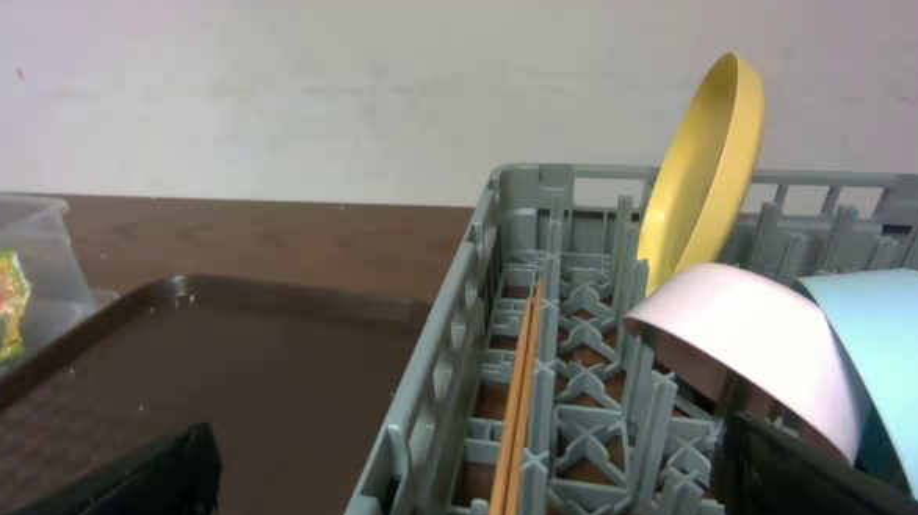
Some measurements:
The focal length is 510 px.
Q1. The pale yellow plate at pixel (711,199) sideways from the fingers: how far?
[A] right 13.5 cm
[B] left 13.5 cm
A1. [A]

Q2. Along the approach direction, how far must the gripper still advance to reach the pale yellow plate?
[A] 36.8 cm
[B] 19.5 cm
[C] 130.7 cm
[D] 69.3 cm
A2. [B]

